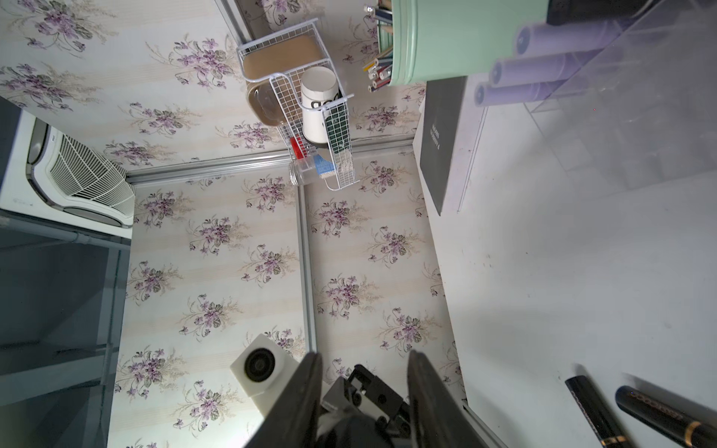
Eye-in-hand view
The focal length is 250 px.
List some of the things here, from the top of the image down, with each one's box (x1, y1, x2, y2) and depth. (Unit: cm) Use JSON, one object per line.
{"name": "mint green pencil cup", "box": [389, 0, 548, 85], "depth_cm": 24.0}
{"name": "white wire basket", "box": [238, 19, 357, 191], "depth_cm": 44.2}
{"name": "brown plastic container", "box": [243, 35, 323, 126], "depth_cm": 44.9}
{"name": "white cup", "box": [301, 66, 341, 147], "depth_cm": 42.7}
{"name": "dark gray book", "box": [420, 74, 485, 215], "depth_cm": 40.0}
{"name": "white security camera", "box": [230, 335, 299, 417], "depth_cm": 19.3}

